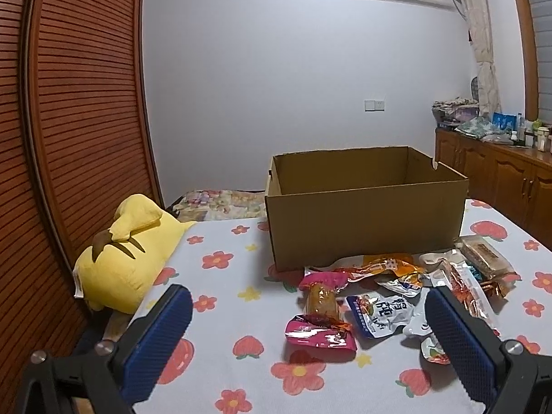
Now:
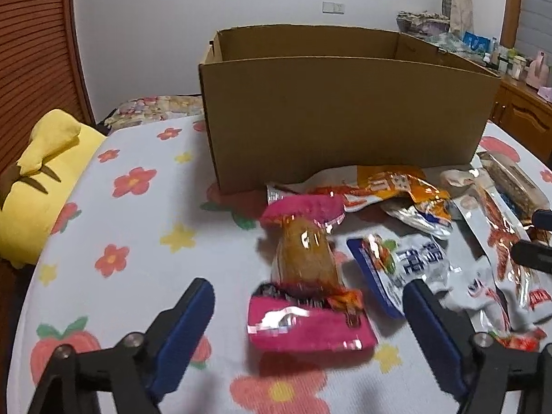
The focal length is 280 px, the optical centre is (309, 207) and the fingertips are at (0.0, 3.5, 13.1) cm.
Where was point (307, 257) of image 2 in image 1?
[321, 302]
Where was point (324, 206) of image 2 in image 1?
[335, 278]
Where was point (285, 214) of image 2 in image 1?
[312, 281]
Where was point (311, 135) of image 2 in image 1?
[333, 237]
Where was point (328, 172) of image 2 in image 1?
[345, 259]
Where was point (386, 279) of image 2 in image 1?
[367, 318]
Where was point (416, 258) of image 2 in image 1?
[387, 307]
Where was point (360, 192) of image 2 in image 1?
[362, 271]
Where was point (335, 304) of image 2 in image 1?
[333, 327]
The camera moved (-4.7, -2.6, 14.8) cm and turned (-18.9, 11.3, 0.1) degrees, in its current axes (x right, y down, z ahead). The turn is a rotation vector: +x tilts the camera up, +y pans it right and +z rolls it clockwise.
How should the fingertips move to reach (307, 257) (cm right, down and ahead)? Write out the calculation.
Match in image 1: (321, 302)
Lens distortion: too large to triangulate
Depth ≈ 16.3 cm
Right of the camera = (x − centre x) × depth ÷ focal length = (307 − 309) × 16.3 ÷ 280 = -0.1 cm
Down from the camera = (y − centre y) × depth ÷ focal length = (257 − 207) × 16.3 ÷ 280 = 2.9 cm
From the fingertips = (right, down, depth) − fingertips = (-0.1, 2.9, 16.3) − (0.0, 3.5, 13.1) = (-0.1, -0.6, 3.2) cm
Between the fingers? no
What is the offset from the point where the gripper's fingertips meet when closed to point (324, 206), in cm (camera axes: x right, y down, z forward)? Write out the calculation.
Match in image 1: (335, 278)
Lens distortion: small
With the camera's turn undone = (335, 278) rotated by (18.9, -11.3, -0.1) degrees = (279, 184)
Parallax in x = 279 − 324 = -45 px
Pixels from centre = 279 − 309 = -30 px
Depth = (focal length × move right − pixels from centre × move ahead) ÷ parallax = (280 × (-4.7) − (-30) × 14.8) ÷ (-45) = (-1316 − (-444)) ÷ (-45) = -872 ÷ (-45) = 19.4 cm
Right of the camera = (x − centre x) × depth ÷ focal length = (324 − 309) × 19.4 ÷ 280 = 1.0 cm
Down from the camera = (y − centre y) × depth ÷ focal length = (206 − 207) × 19.4 ÷ 280 = -0.1 cm
From the fingertips = (right, down, depth) − fingertips = (1.0, -0.1, 19.4) − (0.0, 3.5, 13.1) = (1.0, -3.6, 6.3) cm
Between the fingers? no
